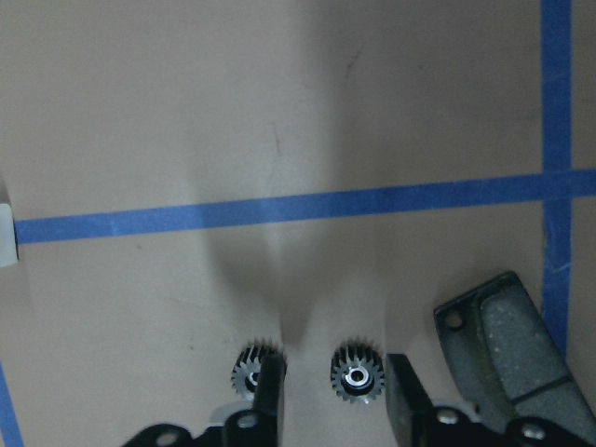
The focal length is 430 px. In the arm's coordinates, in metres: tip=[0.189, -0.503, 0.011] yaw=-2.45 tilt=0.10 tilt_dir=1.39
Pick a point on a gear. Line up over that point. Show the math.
Gear: pixel (357, 365)
Where the gripper would land: (334, 357)
Gap right in the image ≈ 0.009 m
Gap up in the image ≈ -0.002 m
Image right, in the arm's axes = (cos(yaw), sin(yaw)) = (cos(-2.45), sin(-2.45)) = (-0.770, -0.638)
Image up, in the arm's axes = (-sin(yaw), cos(yaw)) = (0.638, -0.770)
Move = gap right × image right + gap up × image up = 0.009 × (-0.770, -0.638) + (-0.002) × (0.638, -0.770) = (-0.008, -0.004) m
New position = tip + move = (0.189, -0.503) + (-0.008, -0.004) = (0.181, -0.507) m
Distance to move = √((-0.008)² + (-0.004)²) = 0.009 m
Lined up already (within 0.02 m)? 0.009 < 0.02, so yes
